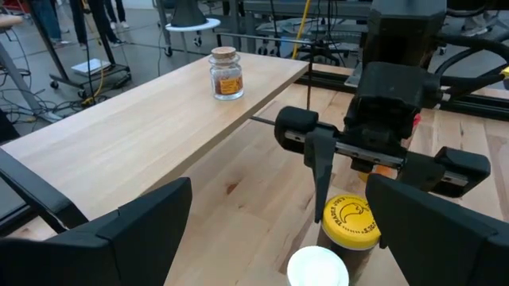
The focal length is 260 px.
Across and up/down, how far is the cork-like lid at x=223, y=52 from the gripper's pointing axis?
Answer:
The alignment correction needed for the cork-like lid at x=223, y=52 in the gripper's frame is 2.0 inches to the left and 2.2 inches up.
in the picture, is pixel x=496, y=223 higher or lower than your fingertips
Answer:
In the picture, pixel x=496, y=223 appears lower than the fingertips.
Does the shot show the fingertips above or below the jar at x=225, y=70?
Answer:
The fingertips appear below the jar at x=225, y=70 in the shot.
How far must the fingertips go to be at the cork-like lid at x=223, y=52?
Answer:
The distance separating the cork-like lid at x=223, y=52 from the fingertips is 9.9 inches.
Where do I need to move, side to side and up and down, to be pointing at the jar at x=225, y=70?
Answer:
The end effector points straight at the jar at x=225, y=70 after shifting 2.0 inches to the left and 1.3 inches up.
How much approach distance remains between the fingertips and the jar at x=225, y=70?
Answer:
The gripper's remaining advance to be level with the jar at x=225, y=70 is 9.3 inches.
